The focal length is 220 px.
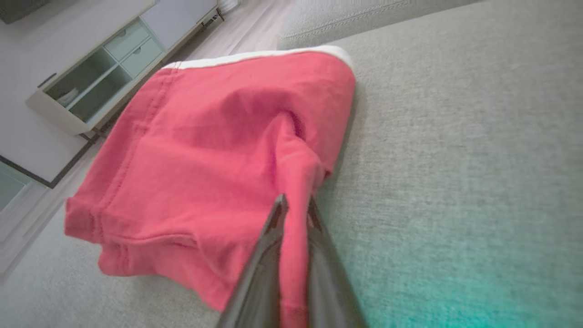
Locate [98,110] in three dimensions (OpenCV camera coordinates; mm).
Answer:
(-1518, -563, 1711)

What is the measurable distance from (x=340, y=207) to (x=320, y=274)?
49 mm

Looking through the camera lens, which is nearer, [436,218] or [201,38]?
[436,218]

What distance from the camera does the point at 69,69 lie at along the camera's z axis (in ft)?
4.92

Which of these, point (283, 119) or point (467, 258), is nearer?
point (467, 258)

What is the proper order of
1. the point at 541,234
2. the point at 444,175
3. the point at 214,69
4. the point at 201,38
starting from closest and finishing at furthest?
1. the point at 541,234
2. the point at 444,175
3. the point at 214,69
4. the point at 201,38

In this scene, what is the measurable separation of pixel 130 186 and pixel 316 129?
113 millimetres

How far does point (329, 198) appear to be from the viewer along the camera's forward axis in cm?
11.3

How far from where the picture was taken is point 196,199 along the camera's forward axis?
0.11 m

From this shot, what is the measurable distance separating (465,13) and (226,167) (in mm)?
219

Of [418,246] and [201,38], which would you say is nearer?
[418,246]

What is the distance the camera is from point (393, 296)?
7.9cm

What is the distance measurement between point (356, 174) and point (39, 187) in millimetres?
2559

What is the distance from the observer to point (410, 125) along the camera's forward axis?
0.384 feet

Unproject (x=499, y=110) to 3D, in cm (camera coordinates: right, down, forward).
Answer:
(9.6, -3.4, 10.0)

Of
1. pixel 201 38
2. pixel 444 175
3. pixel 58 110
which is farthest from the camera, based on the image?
pixel 201 38

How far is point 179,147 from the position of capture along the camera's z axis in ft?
0.43

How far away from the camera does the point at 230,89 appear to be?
12.6 centimetres

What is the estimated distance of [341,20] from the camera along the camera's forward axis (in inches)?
14.77

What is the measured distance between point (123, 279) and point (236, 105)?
0.14 meters

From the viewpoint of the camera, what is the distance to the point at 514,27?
132 mm

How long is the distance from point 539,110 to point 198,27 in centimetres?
300.3

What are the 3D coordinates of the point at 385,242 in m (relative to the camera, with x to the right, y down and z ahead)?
(0.038, 0.024, 0.090)
